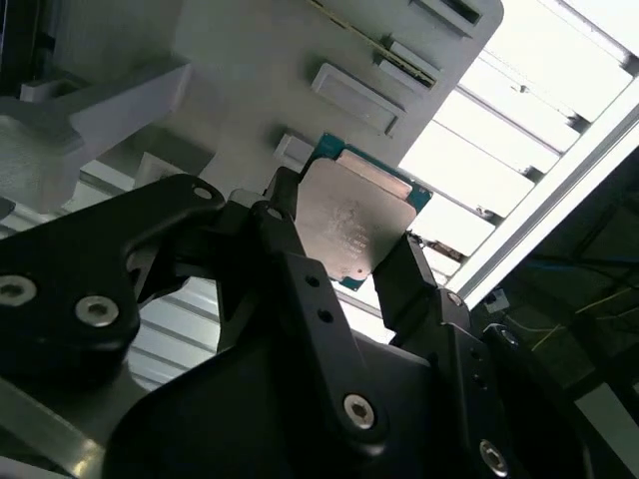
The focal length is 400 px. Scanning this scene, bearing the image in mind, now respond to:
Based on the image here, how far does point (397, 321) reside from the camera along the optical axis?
0.428 feet

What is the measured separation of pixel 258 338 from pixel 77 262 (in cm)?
3.5

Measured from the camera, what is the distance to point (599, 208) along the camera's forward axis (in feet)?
3.702

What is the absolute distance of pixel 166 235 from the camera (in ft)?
0.295

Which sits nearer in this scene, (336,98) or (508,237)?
(336,98)

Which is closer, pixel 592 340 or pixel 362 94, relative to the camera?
pixel 362 94

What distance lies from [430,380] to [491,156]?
0.217 metres

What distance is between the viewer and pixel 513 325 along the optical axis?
1407 mm

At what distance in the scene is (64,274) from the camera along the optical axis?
6.4 centimetres

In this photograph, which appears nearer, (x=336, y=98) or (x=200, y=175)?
(x=336, y=98)

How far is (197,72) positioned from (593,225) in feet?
4.185

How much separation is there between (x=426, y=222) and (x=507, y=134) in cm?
7.9

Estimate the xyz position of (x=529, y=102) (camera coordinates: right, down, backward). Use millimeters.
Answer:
(132, -85, -245)

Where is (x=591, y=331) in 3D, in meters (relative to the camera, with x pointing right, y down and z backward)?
(0.934, 0.322, -1.334)

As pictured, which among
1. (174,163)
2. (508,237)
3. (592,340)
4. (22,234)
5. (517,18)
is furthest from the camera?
(592,340)

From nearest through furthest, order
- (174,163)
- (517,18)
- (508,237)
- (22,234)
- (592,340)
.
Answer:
1. (22,234)
2. (517,18)
3. (174,163)
4. (508,237)
5. (592,340)

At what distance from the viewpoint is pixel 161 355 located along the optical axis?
14.98 inches

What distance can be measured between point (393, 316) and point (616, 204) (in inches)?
50.95

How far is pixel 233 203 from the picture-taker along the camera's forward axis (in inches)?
4.53

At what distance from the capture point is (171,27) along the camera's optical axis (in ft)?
0.738

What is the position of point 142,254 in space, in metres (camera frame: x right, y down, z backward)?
(-0.037, 0.004, -0.083)

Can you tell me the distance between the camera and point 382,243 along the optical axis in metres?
0.147

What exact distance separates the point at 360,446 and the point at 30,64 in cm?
28.2
